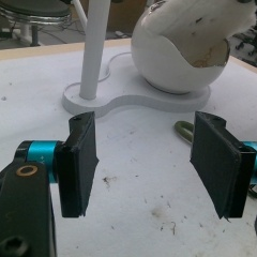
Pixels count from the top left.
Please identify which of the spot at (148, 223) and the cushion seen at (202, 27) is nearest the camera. The spot at (148, 223).
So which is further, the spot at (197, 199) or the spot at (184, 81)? The spot at (184, 81).
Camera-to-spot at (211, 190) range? 3.7 inches.
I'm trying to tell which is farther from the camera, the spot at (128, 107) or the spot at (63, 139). The spot at (128, 107).
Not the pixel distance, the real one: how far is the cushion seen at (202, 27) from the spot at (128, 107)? 5.2 inches.
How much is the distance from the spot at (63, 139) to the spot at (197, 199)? 5.5 inches.
